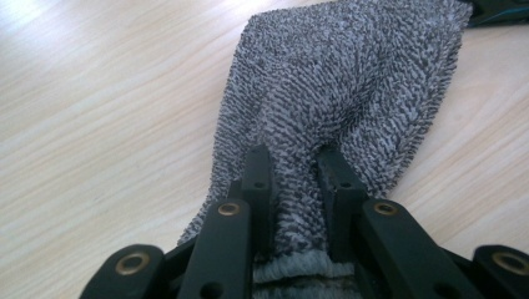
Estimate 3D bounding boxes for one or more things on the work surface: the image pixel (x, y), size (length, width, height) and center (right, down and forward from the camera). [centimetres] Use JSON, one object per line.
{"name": "black plastic object", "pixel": [344, 194], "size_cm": [4.3, 1.4, 5.0], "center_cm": [3.0, 2.2, 11.0]}

